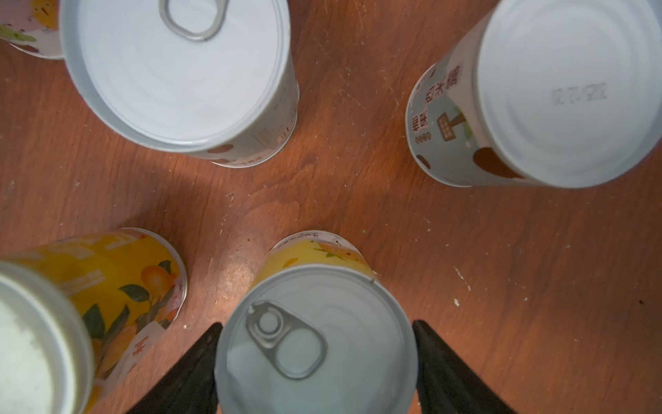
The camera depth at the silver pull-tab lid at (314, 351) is 85 millimetres.
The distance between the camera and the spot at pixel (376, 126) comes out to 142 millimetres.
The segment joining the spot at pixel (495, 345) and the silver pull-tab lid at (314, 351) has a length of 143 millimetres.
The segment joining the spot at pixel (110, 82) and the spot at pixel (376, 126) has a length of 124 millimetres.
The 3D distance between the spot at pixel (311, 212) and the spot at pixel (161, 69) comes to 95 millimetres.
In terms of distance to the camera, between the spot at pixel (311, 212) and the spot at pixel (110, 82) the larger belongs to the spot at pixel (311, 212).
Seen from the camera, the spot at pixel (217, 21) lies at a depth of 79 millimetres.
